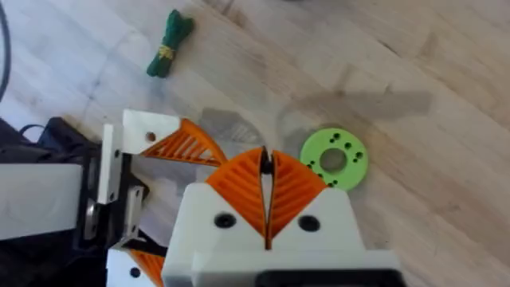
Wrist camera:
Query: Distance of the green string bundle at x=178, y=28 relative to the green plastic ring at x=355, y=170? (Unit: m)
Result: 0.313 m.
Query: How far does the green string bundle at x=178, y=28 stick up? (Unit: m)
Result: 0.026 m.
